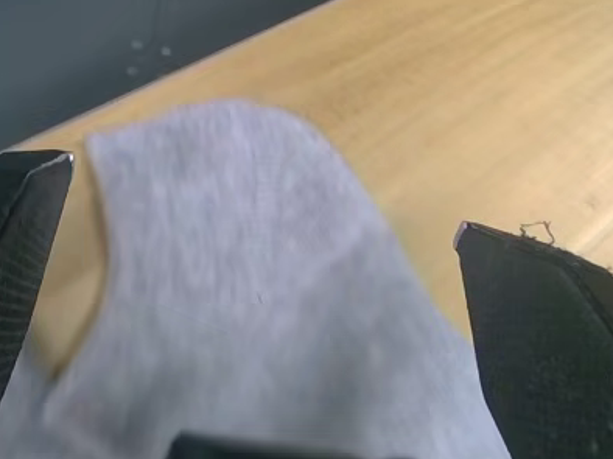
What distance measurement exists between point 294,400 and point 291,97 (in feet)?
0.29

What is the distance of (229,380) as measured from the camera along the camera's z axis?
0.14 m

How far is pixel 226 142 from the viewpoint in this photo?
15.8 cm

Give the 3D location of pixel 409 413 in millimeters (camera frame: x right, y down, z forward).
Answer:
(23, 43, 150)

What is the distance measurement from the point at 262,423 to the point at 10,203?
0.09m

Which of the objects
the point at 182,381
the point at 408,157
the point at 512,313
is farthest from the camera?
the point at 408,157

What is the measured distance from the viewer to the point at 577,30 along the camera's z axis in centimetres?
22.8

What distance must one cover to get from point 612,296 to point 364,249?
8.3 cm

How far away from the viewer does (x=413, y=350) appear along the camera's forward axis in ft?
0.51

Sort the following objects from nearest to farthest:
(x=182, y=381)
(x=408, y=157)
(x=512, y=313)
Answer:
(x=512, y=313), (x=182, y=381), (x=408, y=157)

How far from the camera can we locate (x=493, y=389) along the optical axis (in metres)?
0.10

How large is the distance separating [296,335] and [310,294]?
0.01 metres

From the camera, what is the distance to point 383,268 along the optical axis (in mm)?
161

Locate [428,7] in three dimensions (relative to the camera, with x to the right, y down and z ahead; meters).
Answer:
(0.042, -0.077, 0.212)

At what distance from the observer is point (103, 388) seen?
0.13m

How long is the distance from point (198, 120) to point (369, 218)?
0.170ft

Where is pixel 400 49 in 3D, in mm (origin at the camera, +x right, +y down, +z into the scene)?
(30, -59, 202)

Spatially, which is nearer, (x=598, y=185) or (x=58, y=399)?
(x=58, y=399)

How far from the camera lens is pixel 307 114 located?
0.18 metres

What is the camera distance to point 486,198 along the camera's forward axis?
0.19 meters

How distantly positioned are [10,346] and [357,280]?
96 millimetres

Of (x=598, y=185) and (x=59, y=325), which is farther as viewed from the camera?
(x=598, y=185)

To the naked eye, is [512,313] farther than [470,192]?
No
